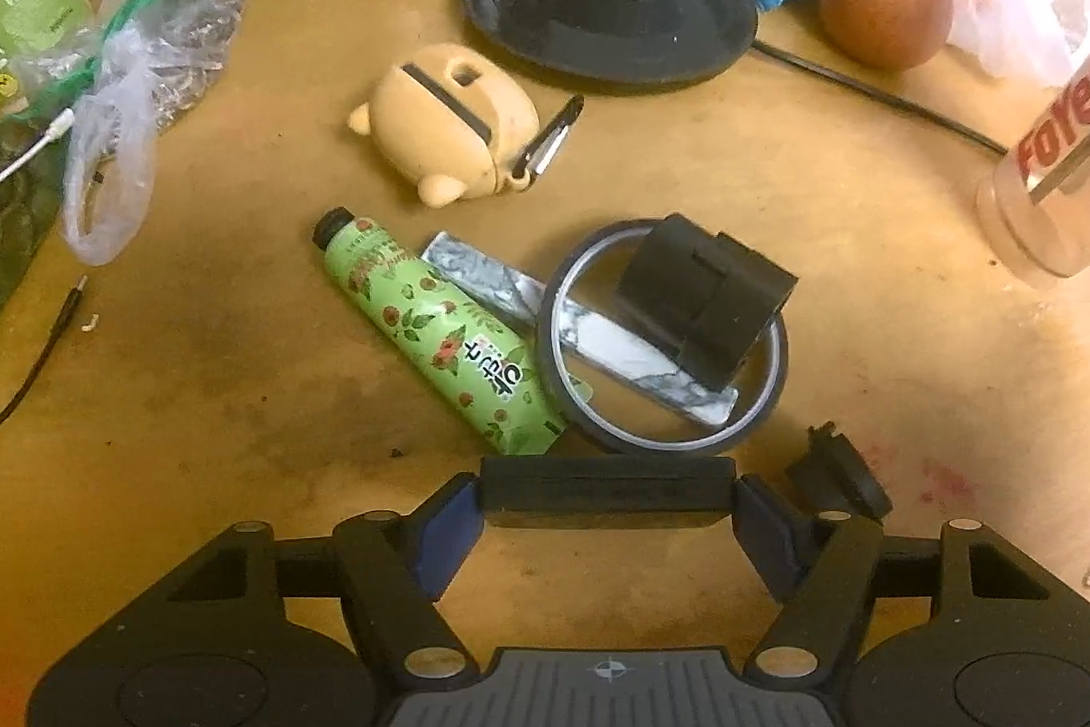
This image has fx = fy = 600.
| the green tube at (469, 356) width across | 2.8cm |
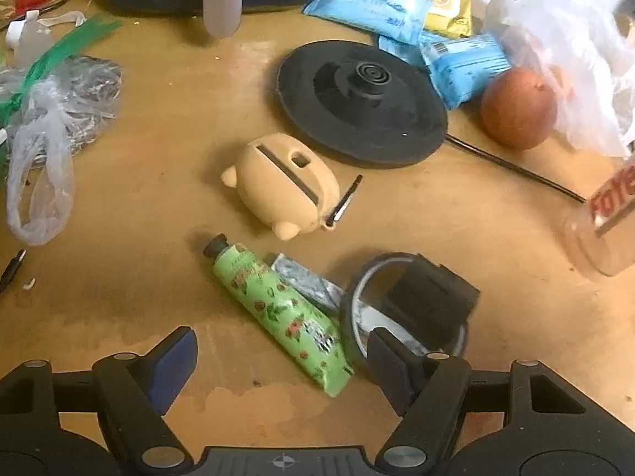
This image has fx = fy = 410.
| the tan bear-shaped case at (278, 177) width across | 7.1cm |
